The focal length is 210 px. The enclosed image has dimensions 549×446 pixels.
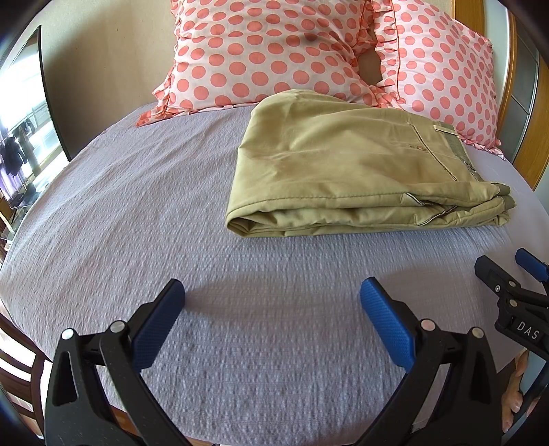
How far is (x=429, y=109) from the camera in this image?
0.302 meters

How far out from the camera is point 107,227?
0.145 metres

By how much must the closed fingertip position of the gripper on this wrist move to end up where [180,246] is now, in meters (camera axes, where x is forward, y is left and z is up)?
(0.006, 0.065, 0.020)

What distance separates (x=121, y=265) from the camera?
0.402 feet

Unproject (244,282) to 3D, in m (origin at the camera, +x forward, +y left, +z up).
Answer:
(0.120, 0.017, -0.034)

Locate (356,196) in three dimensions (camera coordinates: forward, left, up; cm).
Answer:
(11.8, -4.9, 1.6)

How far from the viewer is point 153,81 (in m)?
0.436

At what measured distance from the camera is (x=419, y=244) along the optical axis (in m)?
0.136

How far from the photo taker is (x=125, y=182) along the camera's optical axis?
0.188 m

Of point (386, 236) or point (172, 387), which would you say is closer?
point (172, 387)

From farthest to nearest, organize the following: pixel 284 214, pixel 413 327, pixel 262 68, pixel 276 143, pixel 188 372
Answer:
pixel 262 68, pixel 276 143, pixel 284 214, pixel 188 372, pixel 413 327

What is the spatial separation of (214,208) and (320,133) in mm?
133

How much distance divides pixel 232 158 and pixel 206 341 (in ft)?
0.563

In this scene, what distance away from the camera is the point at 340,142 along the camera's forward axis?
19.5 centimetres

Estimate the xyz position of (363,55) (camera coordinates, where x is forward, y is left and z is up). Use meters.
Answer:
(0.368, -0.225, 0.425)

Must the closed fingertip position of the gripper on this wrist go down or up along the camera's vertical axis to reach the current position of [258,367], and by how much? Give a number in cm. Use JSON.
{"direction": "down", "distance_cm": 3.6}

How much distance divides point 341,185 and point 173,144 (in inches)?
8.82

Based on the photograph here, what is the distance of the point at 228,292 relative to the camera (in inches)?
4.54

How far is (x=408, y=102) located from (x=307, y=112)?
0.932 ft

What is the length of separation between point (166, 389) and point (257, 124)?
23.9cm

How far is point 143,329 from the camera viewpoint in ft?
0.209

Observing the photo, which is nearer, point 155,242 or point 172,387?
point 172,387

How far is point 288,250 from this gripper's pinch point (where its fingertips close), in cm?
2.0

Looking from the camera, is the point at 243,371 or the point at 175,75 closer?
the point at 243,371

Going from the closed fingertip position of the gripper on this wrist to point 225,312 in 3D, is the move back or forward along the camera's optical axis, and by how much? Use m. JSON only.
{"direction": "back", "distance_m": 0.023}

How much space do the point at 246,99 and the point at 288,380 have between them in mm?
385

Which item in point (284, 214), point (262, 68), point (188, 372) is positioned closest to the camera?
point (188, 372)
